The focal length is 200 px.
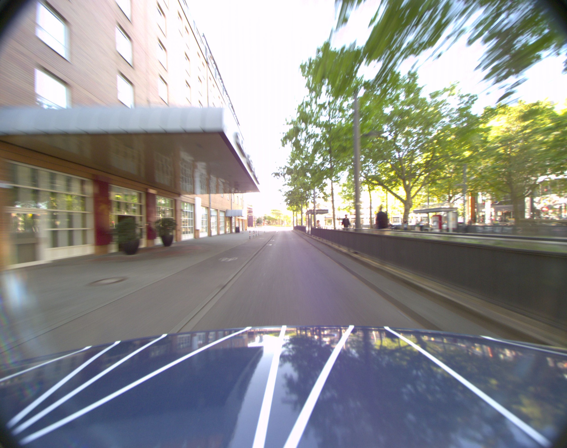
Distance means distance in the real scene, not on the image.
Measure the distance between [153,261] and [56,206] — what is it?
15.3ft

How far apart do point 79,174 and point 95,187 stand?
0.81m

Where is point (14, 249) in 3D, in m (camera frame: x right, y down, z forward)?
(-9.88, 0.85, 7.29)

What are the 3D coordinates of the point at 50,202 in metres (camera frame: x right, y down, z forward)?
(-9.98, -1.01, 8.48)

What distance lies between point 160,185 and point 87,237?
490 centimetres

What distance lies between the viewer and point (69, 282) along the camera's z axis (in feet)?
19.4

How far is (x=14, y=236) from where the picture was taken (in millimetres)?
7296

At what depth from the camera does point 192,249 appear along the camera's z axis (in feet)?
43.3

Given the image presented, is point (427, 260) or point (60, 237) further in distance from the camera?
point (60, 237)

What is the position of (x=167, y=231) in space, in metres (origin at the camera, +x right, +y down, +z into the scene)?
(-8.12, 0.37, 13.74)

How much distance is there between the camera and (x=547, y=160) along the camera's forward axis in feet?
79.8

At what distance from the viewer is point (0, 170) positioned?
6518 mm

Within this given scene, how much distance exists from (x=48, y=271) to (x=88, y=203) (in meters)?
3.74

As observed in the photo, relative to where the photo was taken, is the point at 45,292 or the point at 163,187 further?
the point at 163,187

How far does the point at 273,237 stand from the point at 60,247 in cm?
2014

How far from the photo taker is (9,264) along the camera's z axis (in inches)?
266

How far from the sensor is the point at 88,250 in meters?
9.65

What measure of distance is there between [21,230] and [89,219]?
2334 millimetres

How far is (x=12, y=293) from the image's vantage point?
497 centimetres

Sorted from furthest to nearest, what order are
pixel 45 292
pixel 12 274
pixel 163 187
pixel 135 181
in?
pixel 163 187 > pixel 135 181 > pixel 12 274 > pixel 45 292

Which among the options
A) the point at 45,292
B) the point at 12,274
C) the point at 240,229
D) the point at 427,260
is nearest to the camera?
the point at 427,260

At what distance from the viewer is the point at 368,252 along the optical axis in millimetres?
6161

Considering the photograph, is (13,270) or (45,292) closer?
(45,292)
